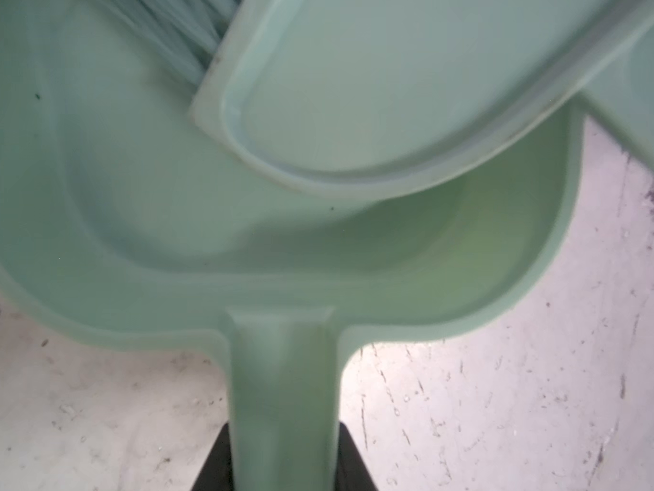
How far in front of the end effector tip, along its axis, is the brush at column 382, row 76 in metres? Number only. 0.010
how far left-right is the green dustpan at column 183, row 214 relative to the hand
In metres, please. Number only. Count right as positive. -0.029
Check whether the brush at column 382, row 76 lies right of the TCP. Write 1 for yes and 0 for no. 1
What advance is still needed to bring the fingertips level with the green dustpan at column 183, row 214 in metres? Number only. 0.030
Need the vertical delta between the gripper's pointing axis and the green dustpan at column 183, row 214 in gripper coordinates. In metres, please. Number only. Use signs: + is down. -0.056
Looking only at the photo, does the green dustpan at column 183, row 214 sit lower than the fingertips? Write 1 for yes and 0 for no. 0
